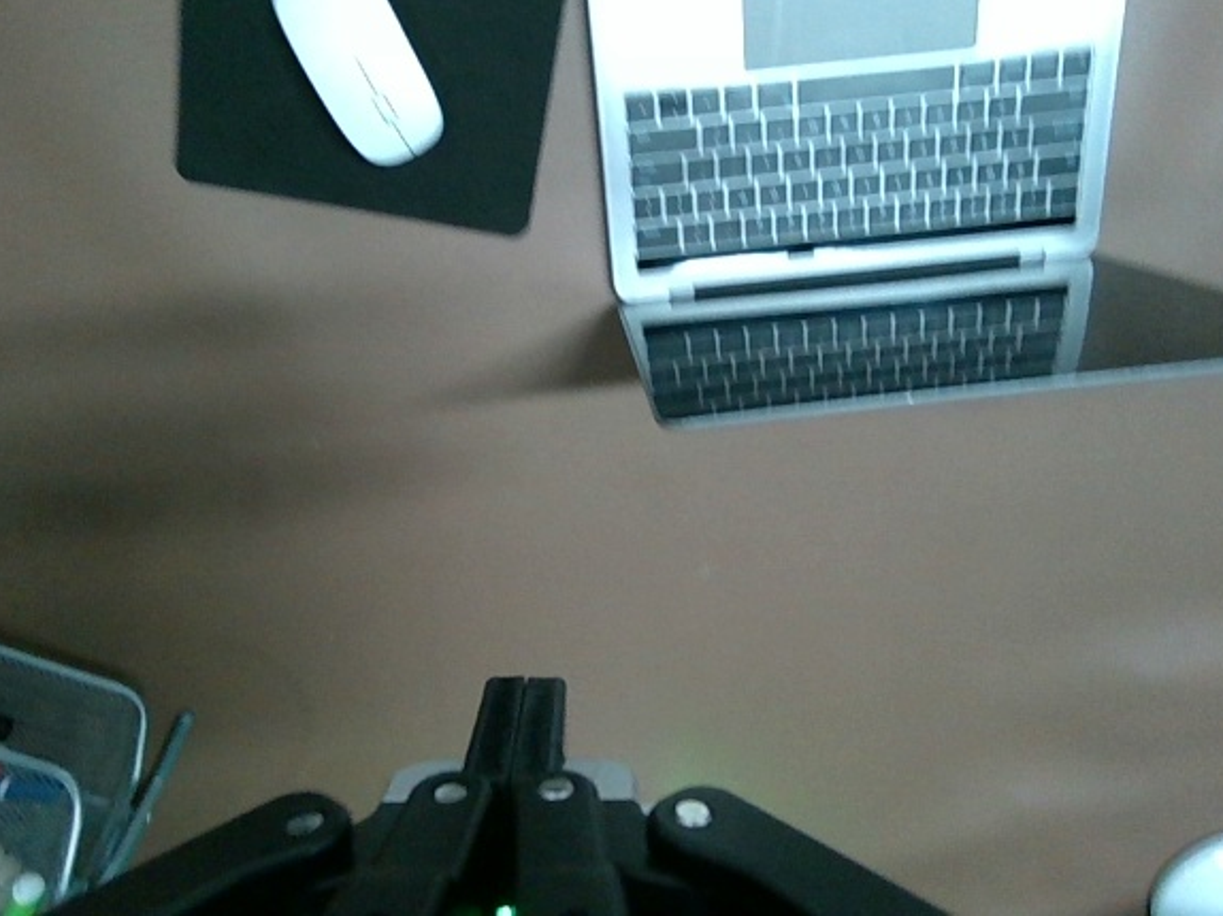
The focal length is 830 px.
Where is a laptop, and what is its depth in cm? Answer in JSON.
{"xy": [857, 86], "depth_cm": 46.8}
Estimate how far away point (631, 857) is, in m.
0.108
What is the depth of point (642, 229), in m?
0.491
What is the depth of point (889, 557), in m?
0.585
